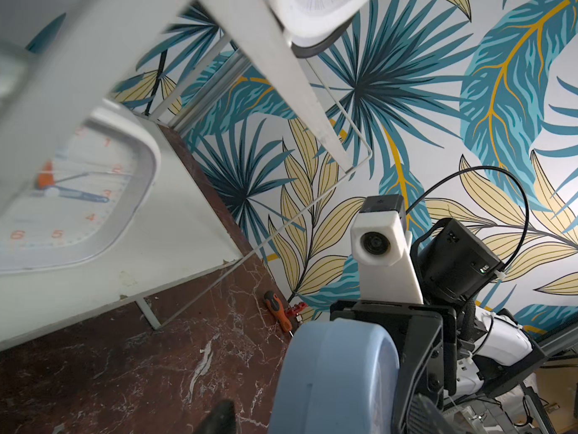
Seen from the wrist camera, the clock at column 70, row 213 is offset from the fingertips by 5 in left.
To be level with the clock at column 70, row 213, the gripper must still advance 3 in.
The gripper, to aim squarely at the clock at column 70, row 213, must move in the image up.
